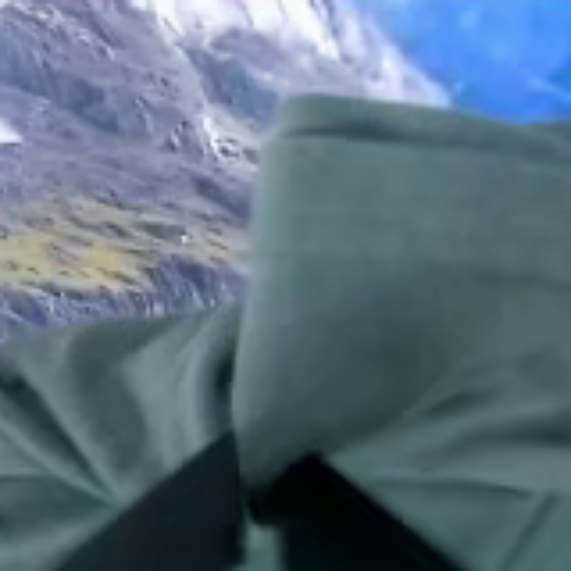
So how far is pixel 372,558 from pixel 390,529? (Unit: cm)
About 1.0 centimeters.

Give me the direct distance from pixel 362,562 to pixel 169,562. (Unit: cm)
About 3.0 centimeters.

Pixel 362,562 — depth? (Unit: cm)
About 12.6 centimeters.

